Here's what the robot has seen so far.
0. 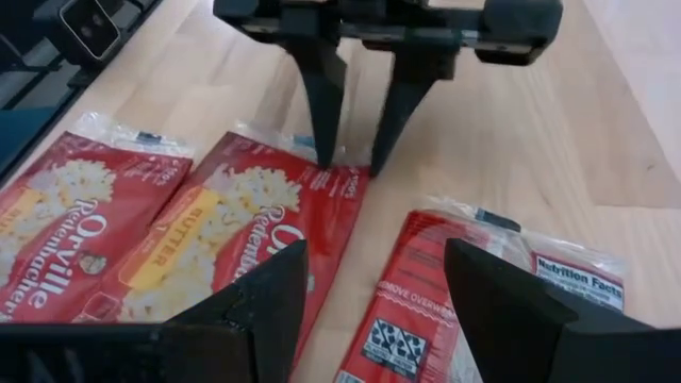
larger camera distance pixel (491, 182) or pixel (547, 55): pixel (547, 55)
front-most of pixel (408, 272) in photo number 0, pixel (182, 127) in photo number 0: pixel (408, 272) in photo number 0
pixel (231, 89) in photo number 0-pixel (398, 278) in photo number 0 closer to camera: pixel (398, 278) in photo number 0
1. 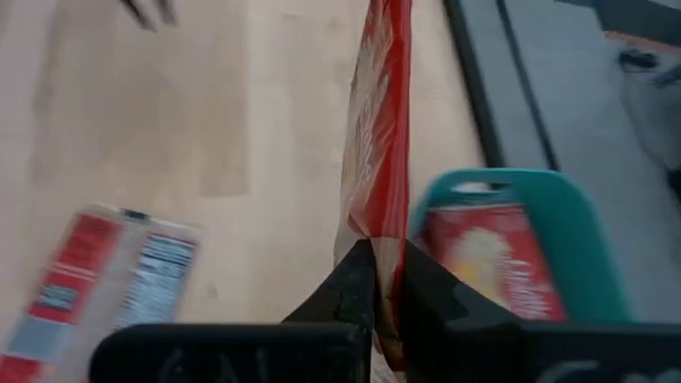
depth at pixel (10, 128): 30.6 cm
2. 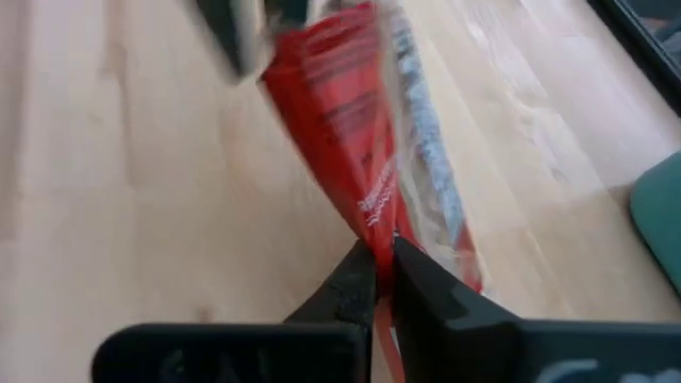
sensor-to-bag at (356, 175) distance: 9.1 cm
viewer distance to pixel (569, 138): 29.5 cm
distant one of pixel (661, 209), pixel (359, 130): pixel (661, 209)
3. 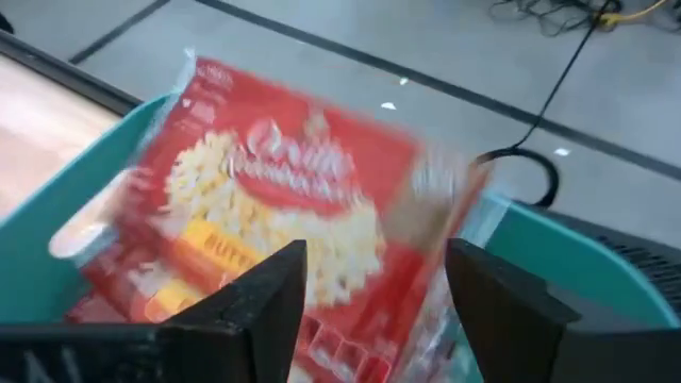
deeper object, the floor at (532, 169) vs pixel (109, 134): the floor at (532, 169)
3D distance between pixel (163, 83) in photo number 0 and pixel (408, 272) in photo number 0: 24.7 cm
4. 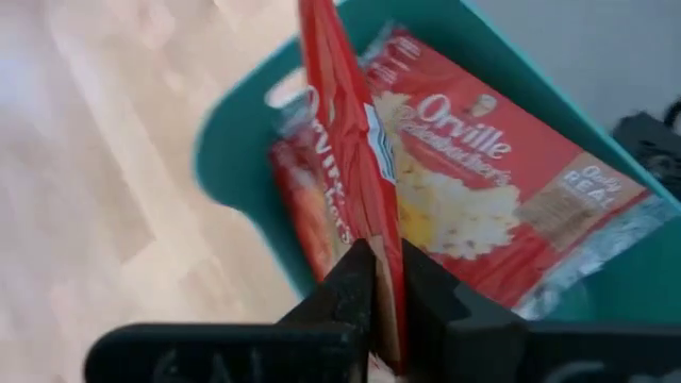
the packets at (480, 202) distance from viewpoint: 16.1 cm
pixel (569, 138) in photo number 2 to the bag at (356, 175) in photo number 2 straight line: 28.3 cm
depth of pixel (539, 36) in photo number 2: 36.3 cm
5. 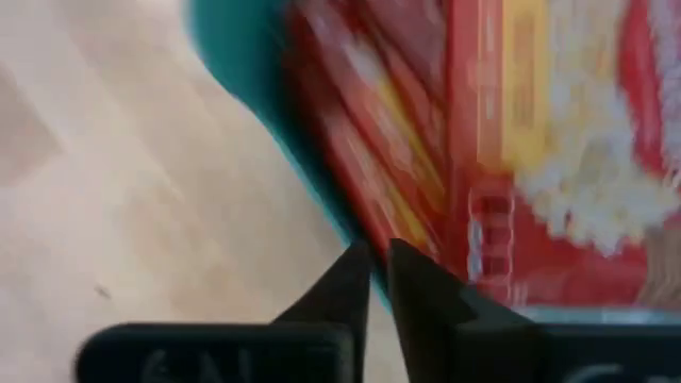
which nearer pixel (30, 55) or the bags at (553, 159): the bags at (553, 159)
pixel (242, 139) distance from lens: 22.7 cm
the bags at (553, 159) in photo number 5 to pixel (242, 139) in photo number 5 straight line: 17.7 cm
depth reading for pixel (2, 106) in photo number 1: 31.0 cm
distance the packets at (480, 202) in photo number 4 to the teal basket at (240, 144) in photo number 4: 15.5 cm
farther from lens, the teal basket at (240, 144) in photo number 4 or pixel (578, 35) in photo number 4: pixel (578, 35) in photo number 4
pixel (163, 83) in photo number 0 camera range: 27.8 cm
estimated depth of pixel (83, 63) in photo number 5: 22.2 cm
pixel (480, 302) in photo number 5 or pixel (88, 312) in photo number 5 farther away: pixel (88, 312) in photo number 5
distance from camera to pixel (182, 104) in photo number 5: 22.5 cm
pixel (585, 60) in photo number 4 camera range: 28.3 cm
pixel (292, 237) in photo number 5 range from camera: 23.0 cm
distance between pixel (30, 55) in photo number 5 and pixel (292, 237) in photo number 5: 20.6 cm
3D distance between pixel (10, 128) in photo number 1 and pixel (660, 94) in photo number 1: 286.4 cm
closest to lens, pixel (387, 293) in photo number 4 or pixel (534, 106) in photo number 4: pixel (387, 293) in photo number 4
